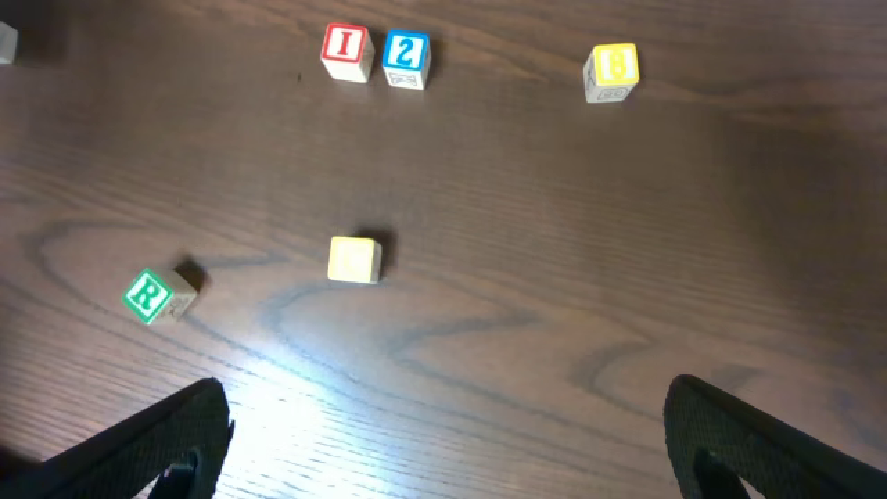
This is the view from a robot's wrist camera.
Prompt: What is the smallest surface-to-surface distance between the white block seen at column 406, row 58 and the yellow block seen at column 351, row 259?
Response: Approx. 124 millimeters

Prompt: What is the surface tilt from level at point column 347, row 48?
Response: Approx. 2°

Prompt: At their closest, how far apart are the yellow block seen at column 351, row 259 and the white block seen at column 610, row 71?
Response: Approx. 191 millimeters

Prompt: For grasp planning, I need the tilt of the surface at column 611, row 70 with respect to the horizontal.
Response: Approx. 7°

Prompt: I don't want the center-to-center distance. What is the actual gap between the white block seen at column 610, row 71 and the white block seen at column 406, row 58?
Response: Approx. 115 millimeters

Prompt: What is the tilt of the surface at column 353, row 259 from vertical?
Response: Approx. 82°

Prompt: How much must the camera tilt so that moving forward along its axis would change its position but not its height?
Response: Approx. 83°

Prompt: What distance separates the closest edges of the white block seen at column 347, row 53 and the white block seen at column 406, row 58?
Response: Approx. 14 millimeters

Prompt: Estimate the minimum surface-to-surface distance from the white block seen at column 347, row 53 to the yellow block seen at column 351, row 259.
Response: Approx. 127 millimeters

